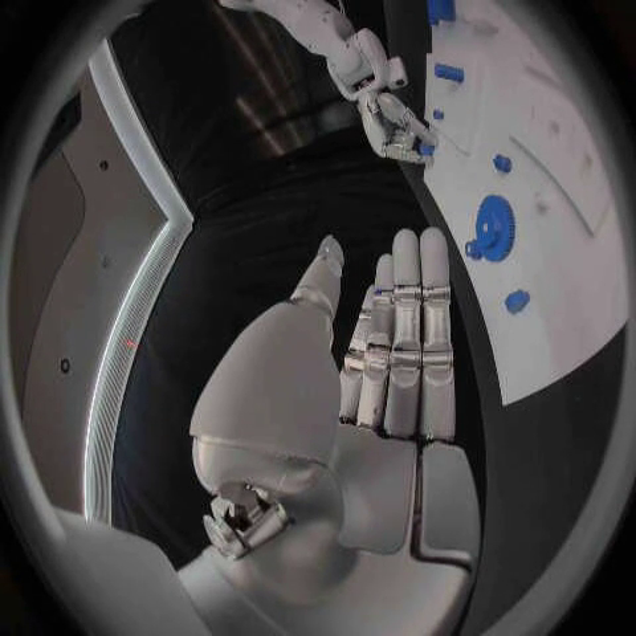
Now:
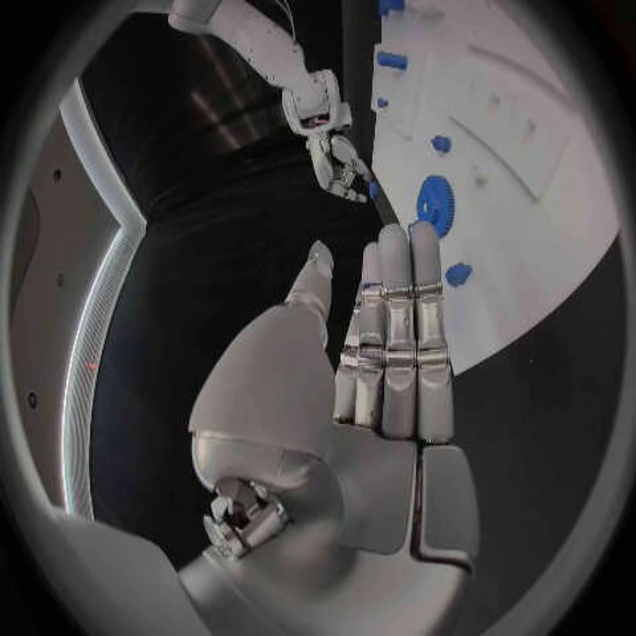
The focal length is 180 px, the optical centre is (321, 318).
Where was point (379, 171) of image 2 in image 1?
[434, 185]
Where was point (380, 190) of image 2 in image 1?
[433, 203]
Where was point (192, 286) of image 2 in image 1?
[236, 284]
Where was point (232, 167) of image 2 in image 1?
[278, 172]
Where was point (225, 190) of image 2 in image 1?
[271, 193]
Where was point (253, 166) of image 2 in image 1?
[298, 171]
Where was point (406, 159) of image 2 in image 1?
[463, 175]
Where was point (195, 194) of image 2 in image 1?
[241, 196]
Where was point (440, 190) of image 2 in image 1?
[501, 211]
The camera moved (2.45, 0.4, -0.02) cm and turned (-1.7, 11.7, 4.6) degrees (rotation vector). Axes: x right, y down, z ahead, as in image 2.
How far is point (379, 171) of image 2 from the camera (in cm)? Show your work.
In image 1: (434, 185)
Lens distortion: too large to triangulate
Depth by eye: about 30.4 cm
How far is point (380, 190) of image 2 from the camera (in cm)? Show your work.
In image 1: (433, 203)
Lens distortion: too large to triangulate
Depth by eye: about 32.4 cm
